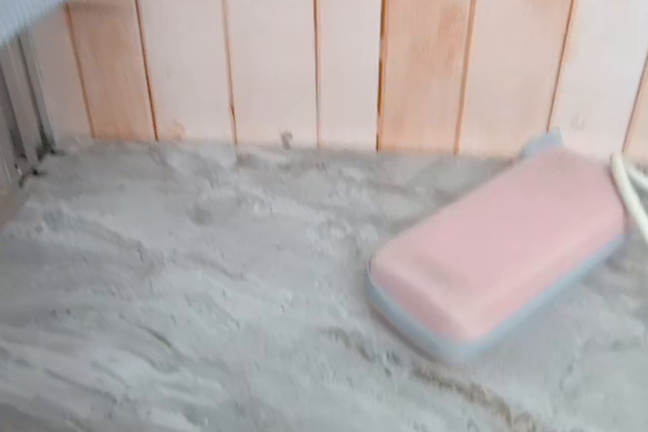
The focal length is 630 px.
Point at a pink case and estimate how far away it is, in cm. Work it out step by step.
Pixel: (474, 265)
Endpoints: (466, 195), (535, 308)
Span in pixels = sqrt((535 - 466)**2 + (308 - 195)**2) = 132 px
Real span ~ 6.7 cm
Depth = focal length * real span / span in pixels = 630 * 6.7 / 132 = 32.0 cm
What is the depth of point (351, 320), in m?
0.328
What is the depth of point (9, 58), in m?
0.444
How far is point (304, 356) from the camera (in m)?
0.307
